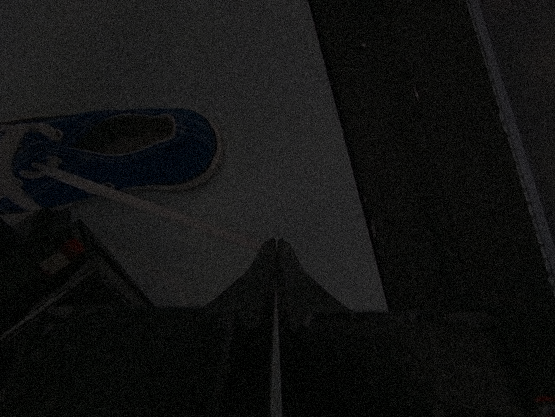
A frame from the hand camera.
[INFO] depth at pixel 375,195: 27.3 centimeters
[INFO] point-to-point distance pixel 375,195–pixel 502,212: 9.6 centimeters
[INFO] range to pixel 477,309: 25.6 centimeters
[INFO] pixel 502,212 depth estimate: 25.8 centimeters
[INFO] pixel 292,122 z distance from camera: 28.7 centimeters
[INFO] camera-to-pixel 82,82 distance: 31.4 centimeters
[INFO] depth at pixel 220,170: 29.2 centimeters
